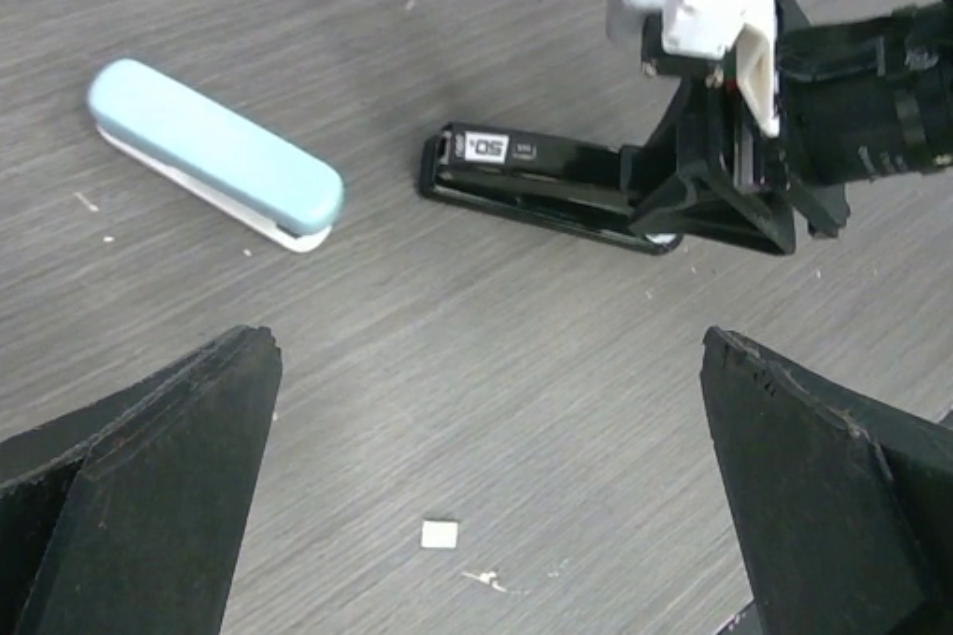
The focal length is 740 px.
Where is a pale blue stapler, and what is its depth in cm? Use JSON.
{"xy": [221, 155], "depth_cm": 27.9}
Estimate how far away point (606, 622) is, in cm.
36.3
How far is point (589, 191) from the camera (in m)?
0.341
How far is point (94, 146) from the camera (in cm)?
30.6
